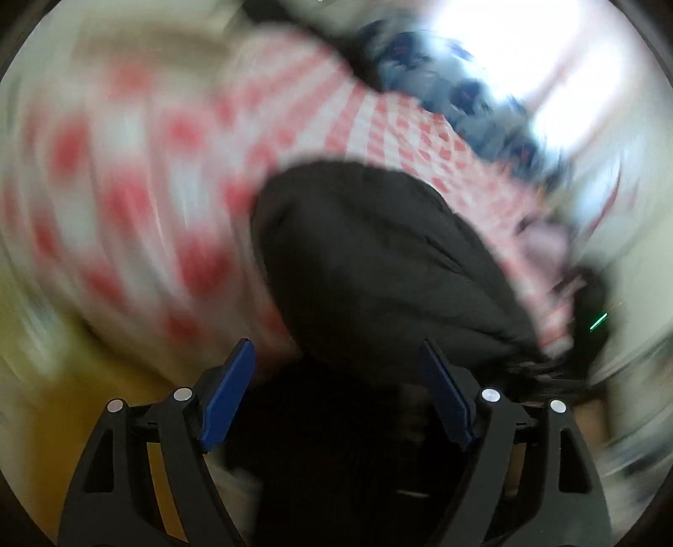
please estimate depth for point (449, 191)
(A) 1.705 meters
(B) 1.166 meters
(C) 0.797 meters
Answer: (C)
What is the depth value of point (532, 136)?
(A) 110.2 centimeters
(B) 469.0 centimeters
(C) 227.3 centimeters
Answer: (A)
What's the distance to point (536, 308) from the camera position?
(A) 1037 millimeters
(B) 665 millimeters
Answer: (B)
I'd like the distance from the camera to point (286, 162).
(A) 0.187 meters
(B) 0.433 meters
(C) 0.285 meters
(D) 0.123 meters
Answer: (B)
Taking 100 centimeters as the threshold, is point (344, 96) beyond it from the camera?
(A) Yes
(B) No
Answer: (B)
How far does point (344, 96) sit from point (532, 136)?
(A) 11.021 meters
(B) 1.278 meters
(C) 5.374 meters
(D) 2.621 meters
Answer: (B)
